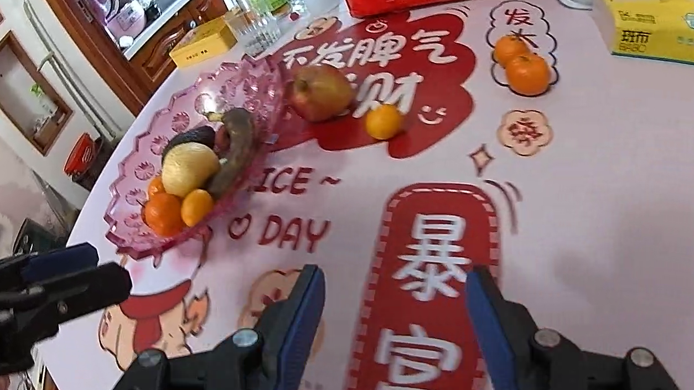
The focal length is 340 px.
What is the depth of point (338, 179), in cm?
31.3
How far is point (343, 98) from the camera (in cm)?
34.4
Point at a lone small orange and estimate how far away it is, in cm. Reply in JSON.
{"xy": [383, 122], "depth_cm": 30.7}
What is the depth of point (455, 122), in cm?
31.7
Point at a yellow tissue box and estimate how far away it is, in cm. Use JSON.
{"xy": [657, 35], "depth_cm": 26.9}
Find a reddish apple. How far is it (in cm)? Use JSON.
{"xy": [321, 92], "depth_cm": 32.7}
